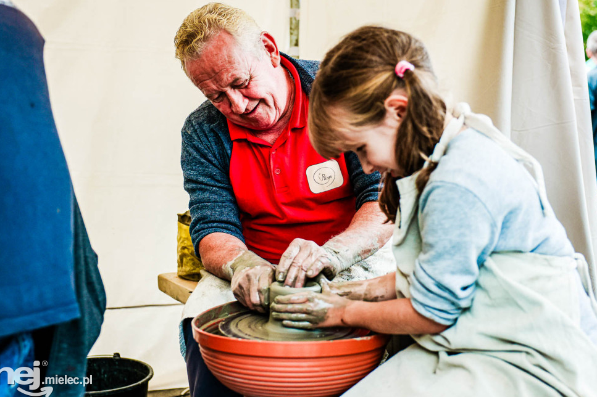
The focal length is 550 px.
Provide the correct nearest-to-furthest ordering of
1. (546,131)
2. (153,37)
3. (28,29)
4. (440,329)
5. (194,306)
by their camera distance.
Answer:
(28,29), (440,329), (194,306), (546,131), (153,37)

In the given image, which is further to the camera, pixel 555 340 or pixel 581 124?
pixel 581 124

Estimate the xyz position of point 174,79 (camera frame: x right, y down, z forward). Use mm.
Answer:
(-659, -631, 2946)

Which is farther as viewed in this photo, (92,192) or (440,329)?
(92,192)

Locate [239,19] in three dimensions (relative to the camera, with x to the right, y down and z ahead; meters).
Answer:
(-0.21, -0.63, 1.95)

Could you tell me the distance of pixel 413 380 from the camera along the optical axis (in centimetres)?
127

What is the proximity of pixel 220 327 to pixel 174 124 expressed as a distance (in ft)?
5.68

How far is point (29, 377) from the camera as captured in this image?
1.14 m

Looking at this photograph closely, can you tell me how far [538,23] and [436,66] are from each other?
0.50 meters

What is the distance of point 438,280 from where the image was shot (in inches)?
47.6

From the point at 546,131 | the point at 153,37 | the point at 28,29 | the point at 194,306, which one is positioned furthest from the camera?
the point at 153,37

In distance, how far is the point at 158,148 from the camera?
9.79 ft

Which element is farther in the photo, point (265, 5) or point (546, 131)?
point (265, 5)

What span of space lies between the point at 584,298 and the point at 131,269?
2343mm

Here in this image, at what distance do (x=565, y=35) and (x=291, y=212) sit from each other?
4.92 feet

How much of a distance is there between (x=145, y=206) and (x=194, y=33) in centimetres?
133

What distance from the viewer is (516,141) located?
2.51 meters

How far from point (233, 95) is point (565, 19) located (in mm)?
1588

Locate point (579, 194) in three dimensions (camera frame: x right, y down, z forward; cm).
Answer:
(118, -2, 232)

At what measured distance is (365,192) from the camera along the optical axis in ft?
6.68

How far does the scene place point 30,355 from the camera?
111 centimetres

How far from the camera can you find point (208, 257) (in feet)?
6.58

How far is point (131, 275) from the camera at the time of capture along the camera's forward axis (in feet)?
9.87
